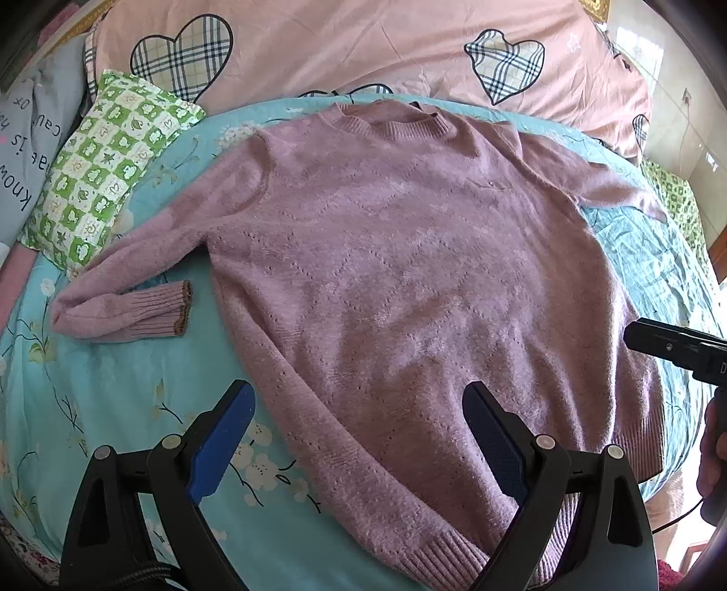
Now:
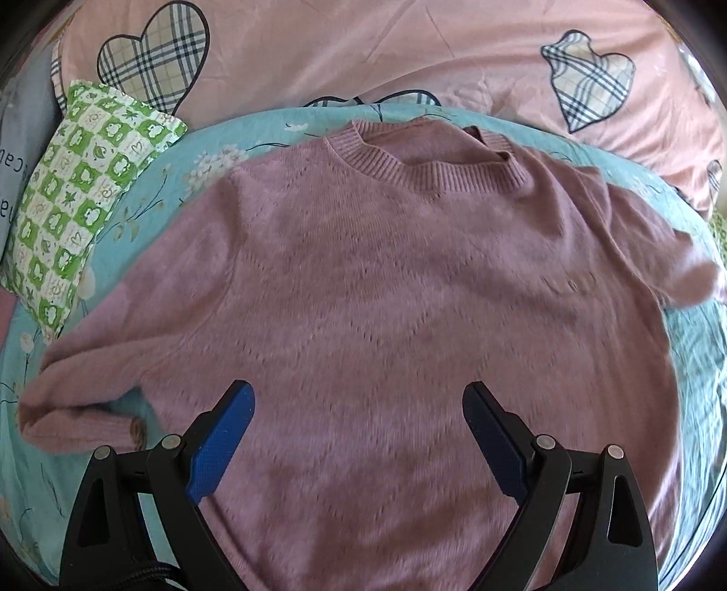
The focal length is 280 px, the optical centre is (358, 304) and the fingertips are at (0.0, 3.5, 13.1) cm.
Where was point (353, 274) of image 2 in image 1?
[346, 177]
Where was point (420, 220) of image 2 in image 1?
[384, 150]
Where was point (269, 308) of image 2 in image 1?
[296, 196]
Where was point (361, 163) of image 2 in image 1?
[343, 126]
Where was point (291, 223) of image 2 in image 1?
[304, 156]
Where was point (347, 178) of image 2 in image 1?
[336, 134]
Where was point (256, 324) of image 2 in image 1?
[290, 203]
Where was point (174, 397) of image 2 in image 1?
[231, 246]
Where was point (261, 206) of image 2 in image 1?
[282, 149]
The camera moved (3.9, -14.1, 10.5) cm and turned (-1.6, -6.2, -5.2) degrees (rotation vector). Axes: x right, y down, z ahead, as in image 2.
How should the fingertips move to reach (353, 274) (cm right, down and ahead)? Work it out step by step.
Match in image 1: (346, 177)
Lens distortion: too large to triangulate
Depth ~ 20.4 cm
Right of the camera = (x - centre x) * depth / focal length = (353 - 358) * 20.4 / 280 = -0.4 cm
Down from the camera = (y - centre y) * depth / focal length = (274 - 304) * 20.4 / 280 = -2.2 cm
From the fingertips = (right, down, depth) - fingertips = (-0.4, -2.2, 20.4) - (0.0, 3.5, 13.1) = (-0.4, -5.7, 7.3) cm
Between the fingers? no
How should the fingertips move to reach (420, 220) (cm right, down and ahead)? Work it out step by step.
Match in image 1: (384, 150)
Lens distortion: too large to triangulate
Depth ~ 21.9 cm
Right of the camera ~ 5.1 cm
Down from the camera ~ -7.0 cm
From the fingertips = (right, down, depth) - fingertips = (5.1, -7.0, 21.9) - (0.0, 3.5, 13.1) = (5.1, -10.5, 8.8) cm
Between the fingers? no
